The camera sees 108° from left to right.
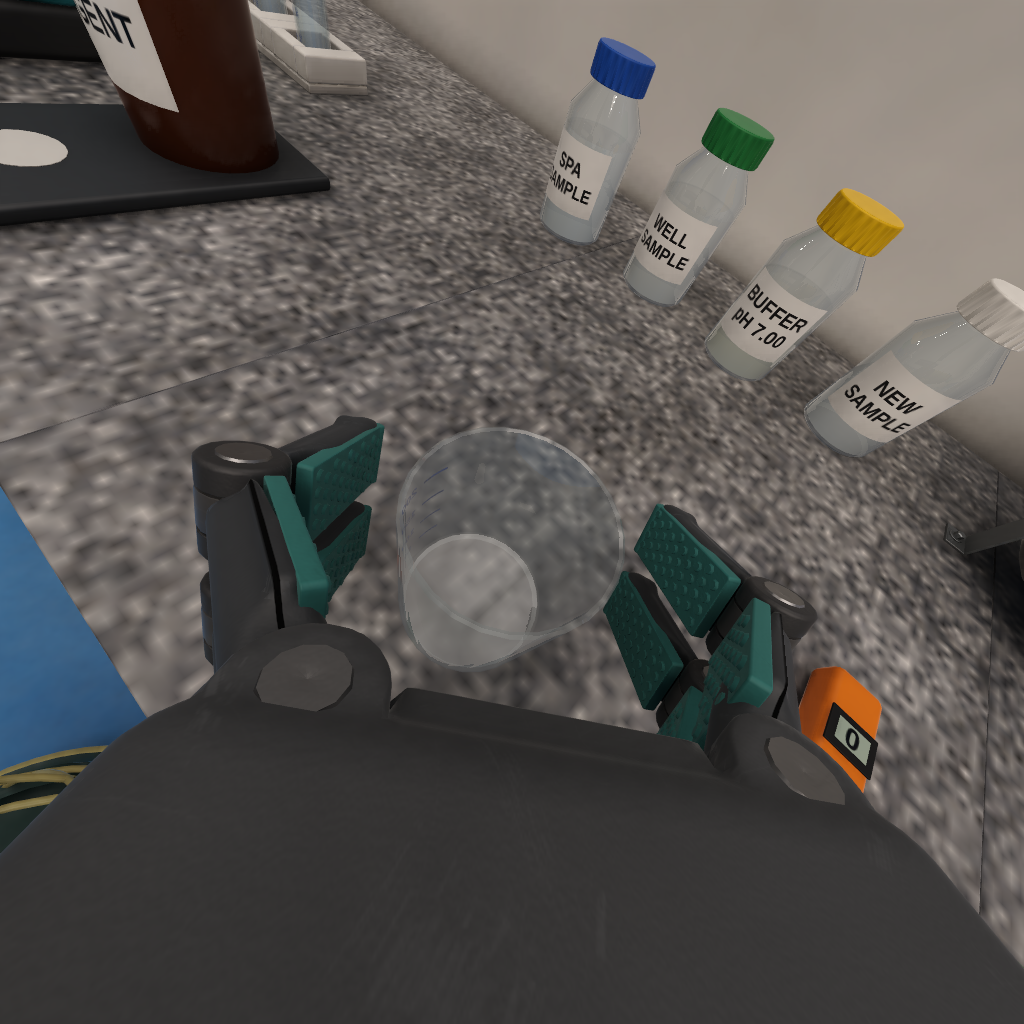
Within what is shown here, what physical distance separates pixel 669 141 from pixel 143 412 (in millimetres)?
578

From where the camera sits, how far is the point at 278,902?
21 mm

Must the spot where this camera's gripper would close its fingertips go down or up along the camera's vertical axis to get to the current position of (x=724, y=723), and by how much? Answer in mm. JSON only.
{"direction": "down", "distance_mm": 24}

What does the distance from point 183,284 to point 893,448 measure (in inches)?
22.87

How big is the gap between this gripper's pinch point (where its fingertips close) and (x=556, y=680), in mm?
84

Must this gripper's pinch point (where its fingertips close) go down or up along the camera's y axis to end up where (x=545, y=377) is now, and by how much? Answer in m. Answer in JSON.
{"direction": "up", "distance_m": 0.107}

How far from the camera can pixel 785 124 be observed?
1.180 ft

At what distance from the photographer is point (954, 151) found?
306 mm

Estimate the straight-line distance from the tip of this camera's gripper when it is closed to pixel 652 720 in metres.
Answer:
0.121

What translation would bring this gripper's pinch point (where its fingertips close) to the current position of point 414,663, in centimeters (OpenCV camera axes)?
(-4.0, 5.7, 3.0)

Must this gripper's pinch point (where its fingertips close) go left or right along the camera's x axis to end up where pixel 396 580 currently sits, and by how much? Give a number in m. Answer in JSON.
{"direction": "left", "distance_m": 0.053}

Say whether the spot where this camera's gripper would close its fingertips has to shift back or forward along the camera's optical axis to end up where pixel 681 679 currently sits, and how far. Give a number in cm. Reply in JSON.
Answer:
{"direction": "back", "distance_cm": 2.5}

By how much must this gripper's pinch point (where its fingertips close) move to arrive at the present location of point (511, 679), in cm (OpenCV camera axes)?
(0.1, 6.7, 3.7)

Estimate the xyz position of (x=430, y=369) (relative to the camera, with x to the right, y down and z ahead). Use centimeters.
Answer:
(-5.4, -9.4, 24.3)

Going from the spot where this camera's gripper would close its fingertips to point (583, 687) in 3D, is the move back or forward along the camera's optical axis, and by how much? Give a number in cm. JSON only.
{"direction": "forward", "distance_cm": 4.3}

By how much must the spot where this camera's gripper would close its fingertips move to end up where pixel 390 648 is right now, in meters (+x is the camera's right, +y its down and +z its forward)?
(-0.051, 0.050, 0.030)

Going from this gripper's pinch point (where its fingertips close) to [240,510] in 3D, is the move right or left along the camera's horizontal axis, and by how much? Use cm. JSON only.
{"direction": "left", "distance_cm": 4.4}

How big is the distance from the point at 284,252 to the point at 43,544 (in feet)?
0.753

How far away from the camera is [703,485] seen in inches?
10.15

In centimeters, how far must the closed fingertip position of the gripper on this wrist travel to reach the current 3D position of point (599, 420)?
16.5
